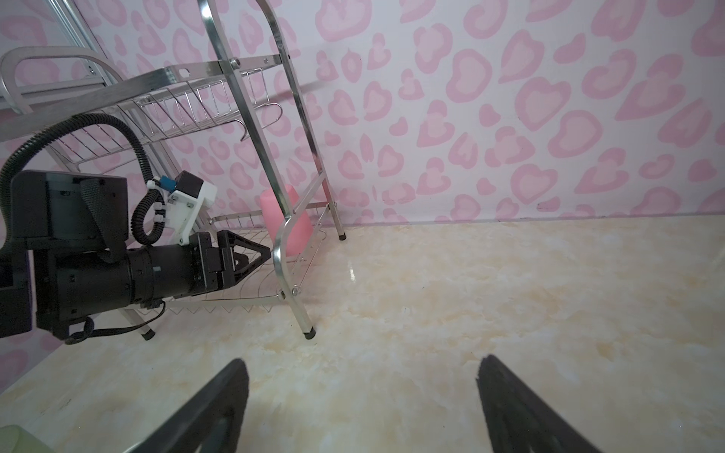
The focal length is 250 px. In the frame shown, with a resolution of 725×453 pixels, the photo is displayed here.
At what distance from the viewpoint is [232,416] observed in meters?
0.084

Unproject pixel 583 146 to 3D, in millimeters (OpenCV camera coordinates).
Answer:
(369, -126, 417)

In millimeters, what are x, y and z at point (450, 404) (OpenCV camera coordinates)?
(94, 172, 264)

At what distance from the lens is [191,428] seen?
0.065 meters

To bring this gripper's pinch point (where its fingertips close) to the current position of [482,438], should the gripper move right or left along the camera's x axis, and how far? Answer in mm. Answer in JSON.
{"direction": "right", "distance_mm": 116}

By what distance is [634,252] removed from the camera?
14.26 inches

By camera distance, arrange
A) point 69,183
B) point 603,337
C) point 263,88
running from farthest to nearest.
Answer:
point 263,88 → point 603,337 → point 69,183

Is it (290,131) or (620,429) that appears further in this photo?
(290,131)

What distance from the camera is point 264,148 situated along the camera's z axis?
30.1cm

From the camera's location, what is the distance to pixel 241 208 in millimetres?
727

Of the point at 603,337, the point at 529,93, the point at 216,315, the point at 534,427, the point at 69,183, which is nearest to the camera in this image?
the point at 534,427

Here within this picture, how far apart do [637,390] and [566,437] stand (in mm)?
296

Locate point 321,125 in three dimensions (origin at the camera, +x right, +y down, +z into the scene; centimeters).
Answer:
(-8.1, -20.2, 53.3)

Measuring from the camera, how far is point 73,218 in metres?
0.208

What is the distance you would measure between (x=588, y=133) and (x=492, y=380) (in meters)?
0.494

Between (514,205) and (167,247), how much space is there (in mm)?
568

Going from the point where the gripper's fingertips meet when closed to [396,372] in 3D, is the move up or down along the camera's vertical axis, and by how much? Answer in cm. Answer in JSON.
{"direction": "down", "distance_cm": 11.2}

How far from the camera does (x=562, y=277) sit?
35.6cm

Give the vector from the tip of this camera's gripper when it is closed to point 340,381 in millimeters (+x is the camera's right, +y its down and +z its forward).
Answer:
(-23, 125, 215)

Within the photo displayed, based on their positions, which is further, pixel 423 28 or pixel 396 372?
pixel 423 28

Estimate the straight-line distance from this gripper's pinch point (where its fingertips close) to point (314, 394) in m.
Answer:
0.256

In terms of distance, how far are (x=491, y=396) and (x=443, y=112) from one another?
1.496ft

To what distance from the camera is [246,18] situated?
1.554 ft

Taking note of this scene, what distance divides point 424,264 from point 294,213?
0.233 m

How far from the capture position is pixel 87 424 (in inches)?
13.39

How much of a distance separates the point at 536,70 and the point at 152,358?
2.420 feet
